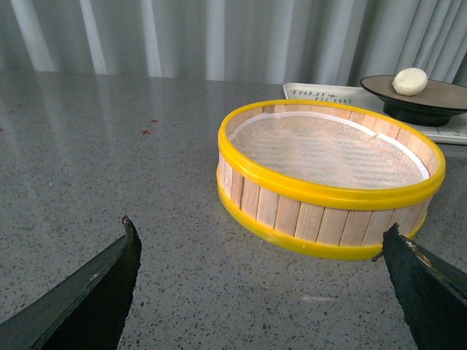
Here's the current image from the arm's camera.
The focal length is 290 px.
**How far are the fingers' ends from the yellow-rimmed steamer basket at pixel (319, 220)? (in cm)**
13.1 centimetres.

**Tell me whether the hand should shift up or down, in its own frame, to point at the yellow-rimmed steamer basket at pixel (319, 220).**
Down.

